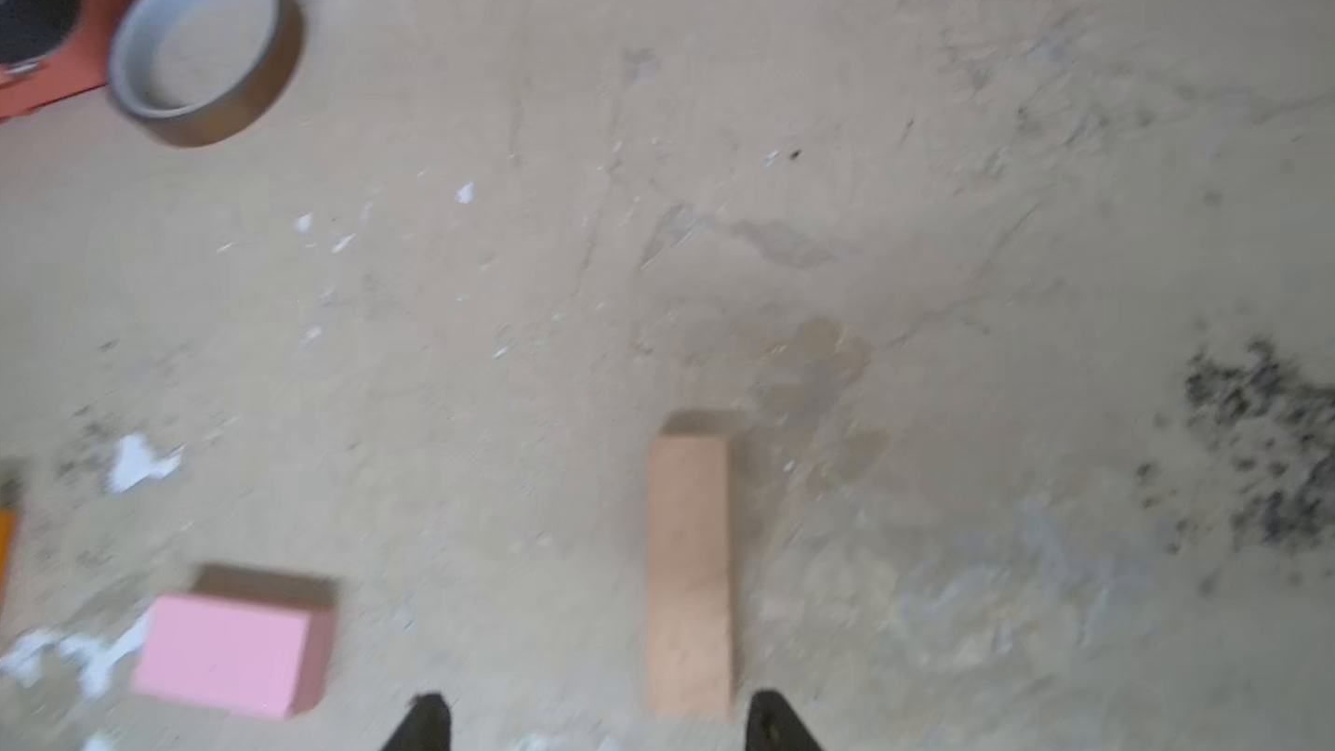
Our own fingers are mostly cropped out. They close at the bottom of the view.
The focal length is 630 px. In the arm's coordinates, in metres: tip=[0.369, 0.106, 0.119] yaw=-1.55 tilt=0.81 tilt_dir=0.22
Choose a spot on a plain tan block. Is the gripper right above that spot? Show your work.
Plain tan block: at (688, 575)
Where the gripper would land: (654, 664)
Offset right in the image ≈ 0.011 m
Offset up in the image ≈ 0.023 m
Image right, in the arm's axes = (cos(yaw), sin(yaw)) = (cos(-1.55), sin(-1.55)) = (0.021, -1.000)
Image up, in the arm's axes = (-sin(yaw), cos(yaw)) = (1.000, 0.021)
Move = offset right · image right + offset up · image up = 0.011 · (0.021, -1.000) + 0.023 · (1.000, 0.021) = (0.023, -0.011) m
Target = tip + move = (0.369, 0.106) + (0.023, -0.011) = (0.392, 0.095) m
Length of the move = √(0.023² + (-0.011)²) = 0.025 m
Lined up (within 0.02 m)? 0.025 ≥ 0.02, so no
